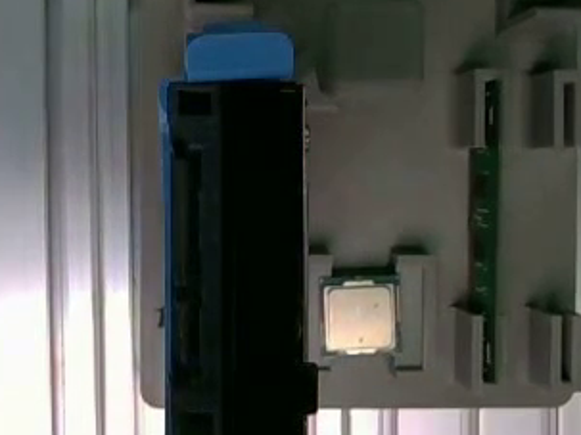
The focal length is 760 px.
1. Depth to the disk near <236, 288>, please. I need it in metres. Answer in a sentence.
The disk near <236, 288> sits 0.126 metres from the camera.
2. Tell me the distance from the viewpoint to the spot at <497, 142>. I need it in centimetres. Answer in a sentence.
Measured from the camera, the spot at <497, 142> is 34.7 centimetres away.
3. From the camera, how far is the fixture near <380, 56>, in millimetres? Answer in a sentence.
From the lens, the fixture near <380, 56> is about 361 millimetres away.
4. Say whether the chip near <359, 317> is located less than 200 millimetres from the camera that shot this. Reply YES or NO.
NO
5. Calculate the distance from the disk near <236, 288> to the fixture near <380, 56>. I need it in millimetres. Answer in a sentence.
The straight-line distance between the disk near <236, 288> and the fixture near <380, 56> is 256 millimetres.
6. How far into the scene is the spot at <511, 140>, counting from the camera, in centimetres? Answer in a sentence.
The spot at <511, 140> sits 37.6 centimetres from the camera.
